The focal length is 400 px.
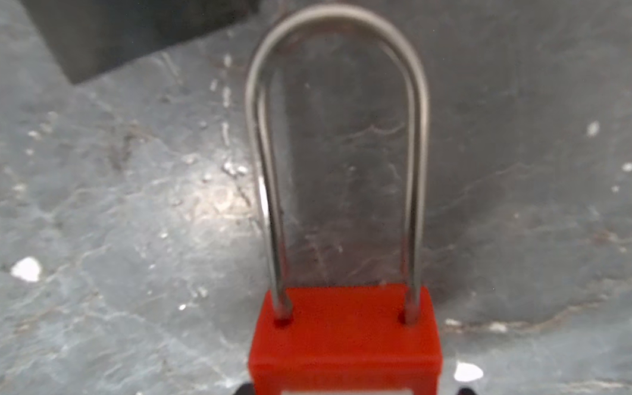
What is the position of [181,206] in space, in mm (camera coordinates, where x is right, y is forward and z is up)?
(-28, 90, -1)

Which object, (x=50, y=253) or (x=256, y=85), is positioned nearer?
(x=256, y=85)

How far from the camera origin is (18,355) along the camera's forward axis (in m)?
0.12

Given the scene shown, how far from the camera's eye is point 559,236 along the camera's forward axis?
0.08 m

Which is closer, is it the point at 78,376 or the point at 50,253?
the point at 50,253

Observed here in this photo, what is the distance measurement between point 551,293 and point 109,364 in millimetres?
116

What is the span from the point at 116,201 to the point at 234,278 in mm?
30

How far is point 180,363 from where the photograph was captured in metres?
0.12

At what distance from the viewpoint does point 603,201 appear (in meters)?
0.08

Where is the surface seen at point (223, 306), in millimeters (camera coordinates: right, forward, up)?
(-22, 103, -25)

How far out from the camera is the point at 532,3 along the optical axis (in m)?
0.06

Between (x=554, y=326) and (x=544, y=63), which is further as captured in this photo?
(x=554, y=326)

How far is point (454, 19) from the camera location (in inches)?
2.58

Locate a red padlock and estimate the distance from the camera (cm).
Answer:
(344, 376), 8.1 cm

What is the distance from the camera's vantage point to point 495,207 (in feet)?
0.27

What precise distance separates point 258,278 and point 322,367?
0.03 metres

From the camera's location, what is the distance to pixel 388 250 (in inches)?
3.56

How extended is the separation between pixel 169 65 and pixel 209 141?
0.048ft
